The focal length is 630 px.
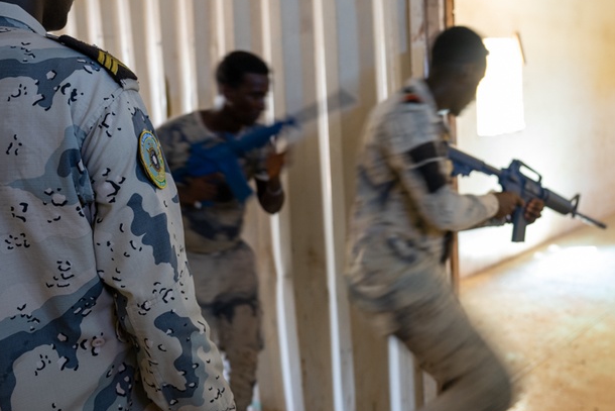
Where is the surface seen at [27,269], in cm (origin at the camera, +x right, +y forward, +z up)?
(-50, 115, -11)

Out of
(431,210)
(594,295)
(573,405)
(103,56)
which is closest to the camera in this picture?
(103,56)

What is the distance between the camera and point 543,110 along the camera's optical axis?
23.2 feet

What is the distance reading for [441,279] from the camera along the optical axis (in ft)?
7.93

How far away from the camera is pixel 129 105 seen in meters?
1.17

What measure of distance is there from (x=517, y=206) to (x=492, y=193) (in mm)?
128

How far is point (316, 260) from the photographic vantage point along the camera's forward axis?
133 inches

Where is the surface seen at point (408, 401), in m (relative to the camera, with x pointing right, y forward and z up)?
(0.49, 3.12, -0.94)

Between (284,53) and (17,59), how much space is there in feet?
7.51

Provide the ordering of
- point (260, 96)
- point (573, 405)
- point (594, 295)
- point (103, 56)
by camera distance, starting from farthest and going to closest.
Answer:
point (594, 295) → point (573, 405) → point (260, 96) → point (103, 56)

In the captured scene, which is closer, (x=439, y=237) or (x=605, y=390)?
(x=439, y=237)

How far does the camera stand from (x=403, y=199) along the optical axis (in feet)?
7.87

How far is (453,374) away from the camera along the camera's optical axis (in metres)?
2.37

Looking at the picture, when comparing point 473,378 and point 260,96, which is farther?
point 260,96

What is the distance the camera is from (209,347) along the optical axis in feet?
4.10

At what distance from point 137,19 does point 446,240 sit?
8.63 ft

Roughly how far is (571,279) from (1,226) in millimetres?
5602

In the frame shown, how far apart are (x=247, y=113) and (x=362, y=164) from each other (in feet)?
2.17

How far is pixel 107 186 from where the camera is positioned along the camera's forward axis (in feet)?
3.67

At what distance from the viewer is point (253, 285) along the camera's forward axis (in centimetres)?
301

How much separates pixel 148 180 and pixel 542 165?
6.62m

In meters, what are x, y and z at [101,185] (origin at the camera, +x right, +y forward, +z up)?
(-0.36, 1.12, 0.04)

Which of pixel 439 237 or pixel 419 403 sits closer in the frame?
pixel 439 237
